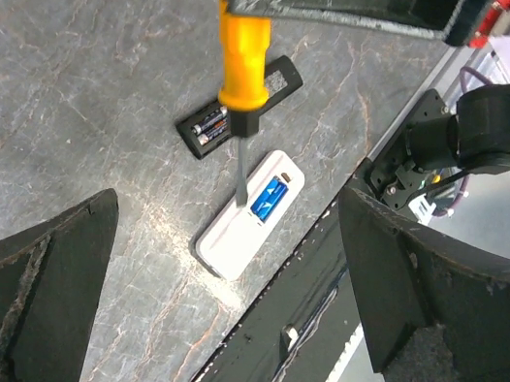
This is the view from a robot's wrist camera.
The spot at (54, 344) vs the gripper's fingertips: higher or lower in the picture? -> Lower
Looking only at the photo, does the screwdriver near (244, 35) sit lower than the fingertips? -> No
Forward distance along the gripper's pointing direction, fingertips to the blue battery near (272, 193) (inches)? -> 4.8 inches
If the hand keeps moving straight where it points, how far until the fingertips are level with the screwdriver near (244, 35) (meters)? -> 0.029 meters
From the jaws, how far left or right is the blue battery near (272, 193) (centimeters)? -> Right 4.1 centimeters
